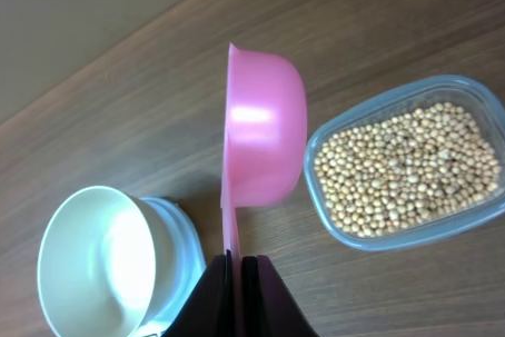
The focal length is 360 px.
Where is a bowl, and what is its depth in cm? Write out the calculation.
Location: (452, 89)
Opposite edges: (387, 91), (445, 237)
Apparent size = sqrt((445 - 387)^2 + (237 - 91)^2) = 157 px
Physical size ≈ 12.4 cm
Depth = focal length * physical size / apparent size = 360 * 12.4 / 157 = 28.4 cm
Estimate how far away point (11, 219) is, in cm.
61.3
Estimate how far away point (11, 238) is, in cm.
60.3
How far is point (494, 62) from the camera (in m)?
0.338
